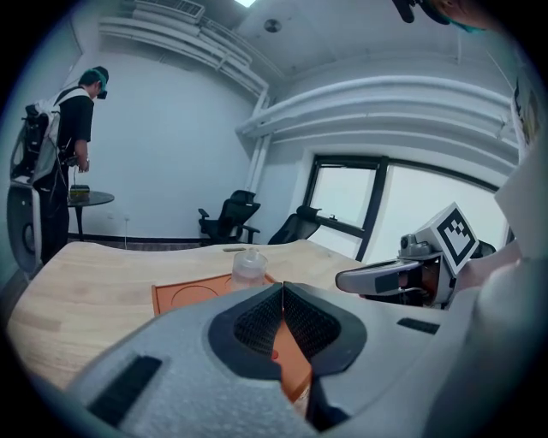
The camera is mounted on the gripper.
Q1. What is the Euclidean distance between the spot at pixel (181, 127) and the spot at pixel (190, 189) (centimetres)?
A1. 90.1 centimetres

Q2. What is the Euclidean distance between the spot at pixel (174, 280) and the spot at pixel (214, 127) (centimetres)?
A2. 216.7 centimetres

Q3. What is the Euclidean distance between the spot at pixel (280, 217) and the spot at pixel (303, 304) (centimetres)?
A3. 167.4 centimetres

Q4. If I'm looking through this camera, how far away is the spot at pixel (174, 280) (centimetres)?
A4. 27.6 centimetres

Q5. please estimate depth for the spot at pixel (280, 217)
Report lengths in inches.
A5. 68.8 inches

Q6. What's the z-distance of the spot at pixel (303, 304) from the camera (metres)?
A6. 0.076 metres

